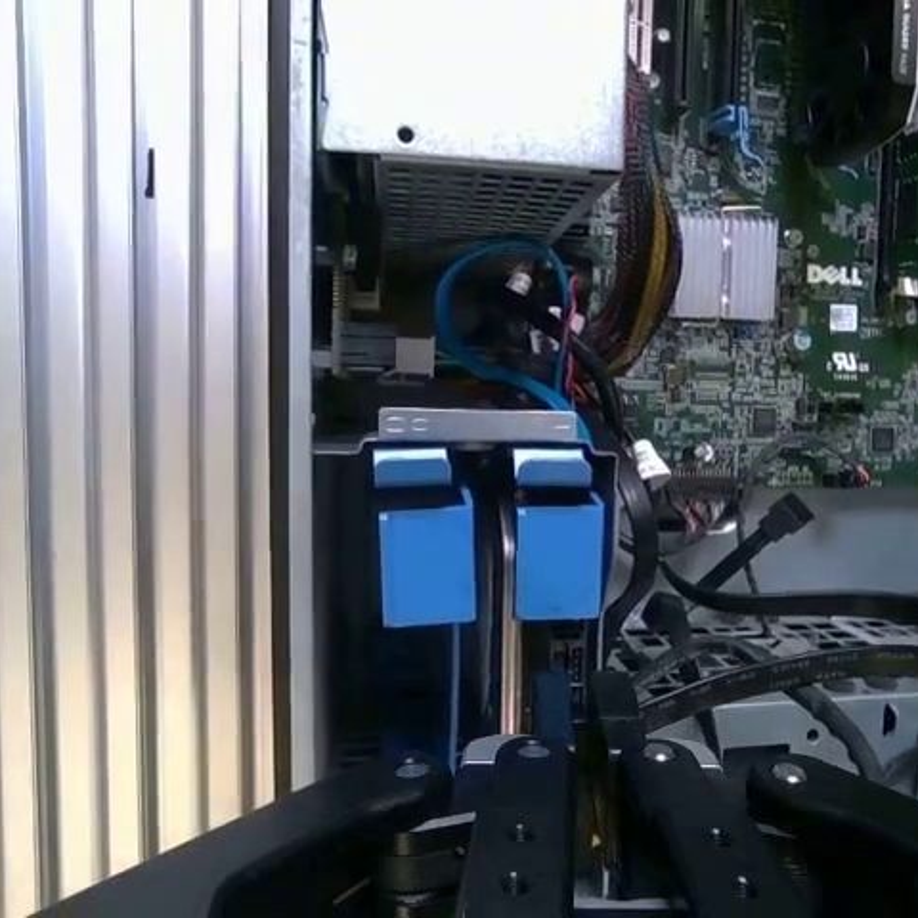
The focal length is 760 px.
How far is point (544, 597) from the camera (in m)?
0.171
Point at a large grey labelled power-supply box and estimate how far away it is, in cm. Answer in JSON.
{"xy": [480, 106], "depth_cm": 15.1}
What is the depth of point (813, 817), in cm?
9.9
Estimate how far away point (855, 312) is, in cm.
32.5
